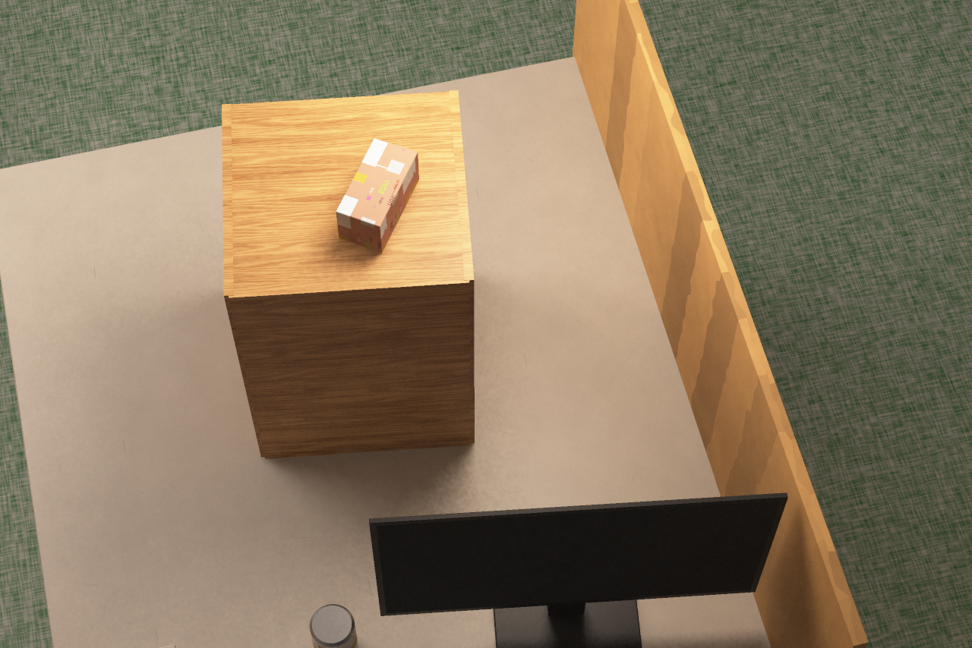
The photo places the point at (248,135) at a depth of 2.73 m.
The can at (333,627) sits 2.79 m from the camera.
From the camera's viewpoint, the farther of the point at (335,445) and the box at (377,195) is the point at (335,445).
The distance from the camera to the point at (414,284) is 2.62 m.
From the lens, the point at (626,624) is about 2.91 m away.
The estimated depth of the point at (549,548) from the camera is 2.66 m.
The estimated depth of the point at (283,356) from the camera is 2.76 m.
